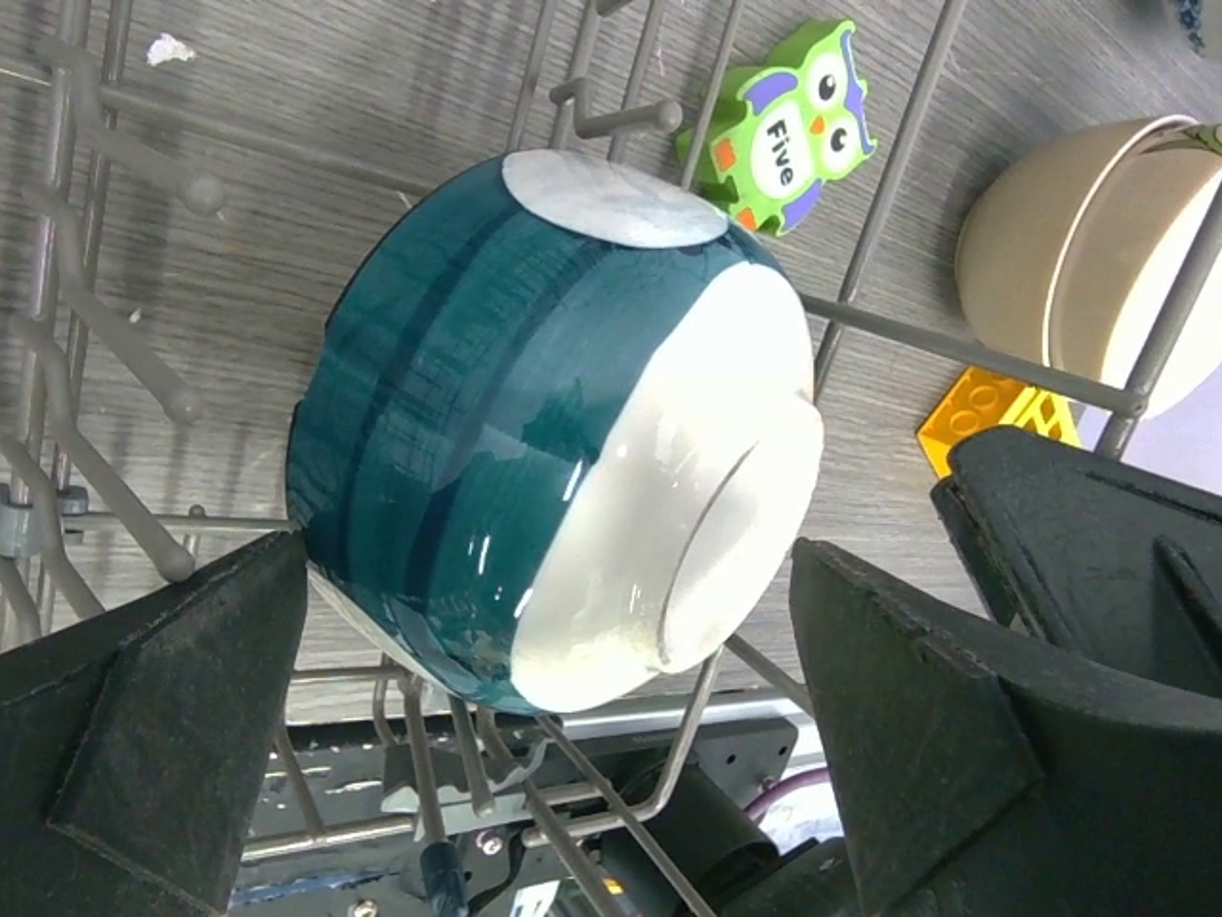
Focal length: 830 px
Q: Jaw opening for the blue-and-white bowl @ (554, 444)?
A: 0.088 m
Q: Report the depth value at the yellow block @ (988, 400).
A: 0.394 m
